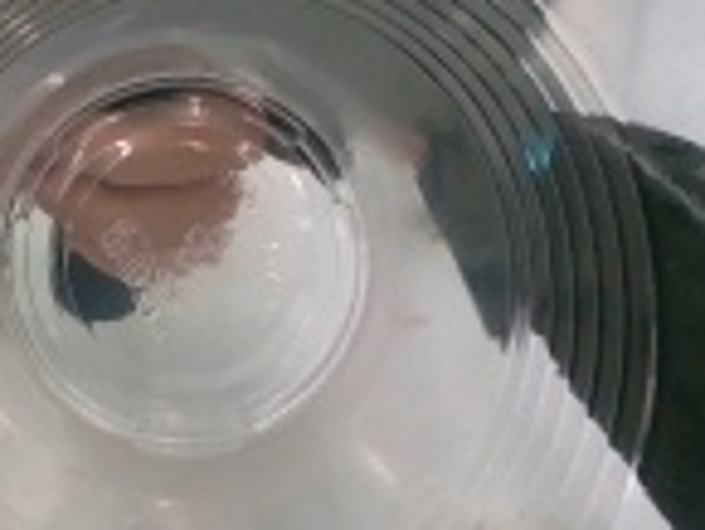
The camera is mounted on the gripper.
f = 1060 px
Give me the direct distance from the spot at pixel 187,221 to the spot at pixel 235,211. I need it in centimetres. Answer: Roughly 0.6cm.
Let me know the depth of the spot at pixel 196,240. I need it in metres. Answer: Roughly 0.128m.
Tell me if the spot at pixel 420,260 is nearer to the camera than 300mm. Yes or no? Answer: Yes.
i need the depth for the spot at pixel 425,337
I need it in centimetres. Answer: Roughly 13.2cm.
